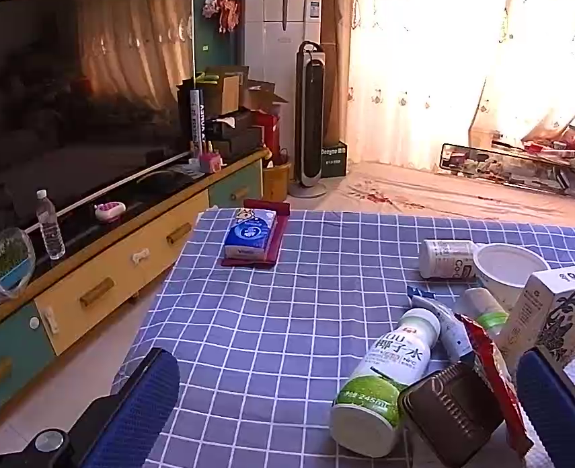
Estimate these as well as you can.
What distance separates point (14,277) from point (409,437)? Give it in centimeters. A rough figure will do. 125 centimetres
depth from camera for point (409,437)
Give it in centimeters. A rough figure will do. 28 centimetres
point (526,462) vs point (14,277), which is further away point (14,277)
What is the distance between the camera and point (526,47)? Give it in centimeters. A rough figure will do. 226 centimetres
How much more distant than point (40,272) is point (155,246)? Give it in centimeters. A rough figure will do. 47 centimetres
